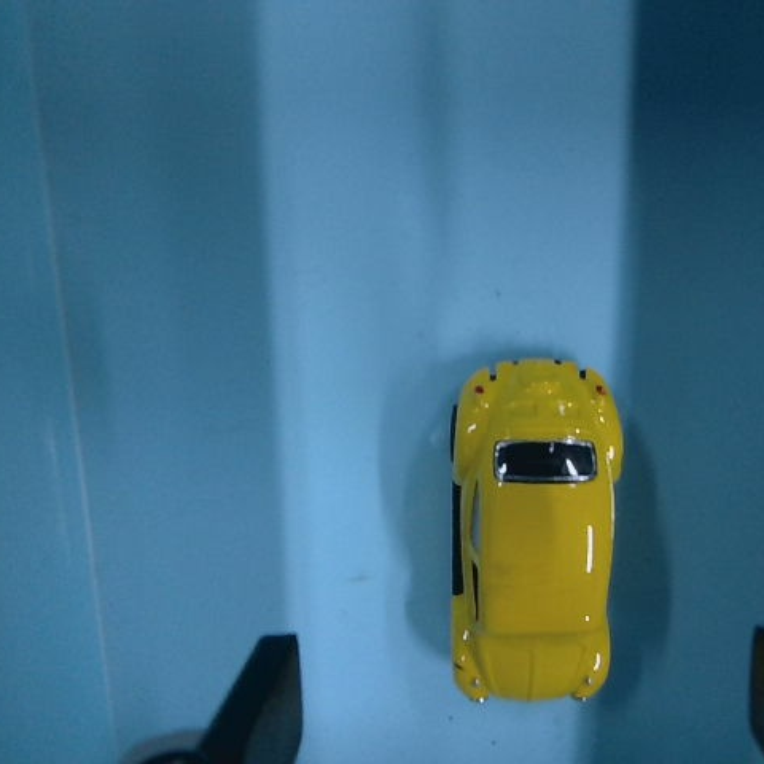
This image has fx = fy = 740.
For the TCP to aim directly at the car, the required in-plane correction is 0.3 in to the right and 1.7 in up.
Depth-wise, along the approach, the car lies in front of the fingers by 1.8 in.
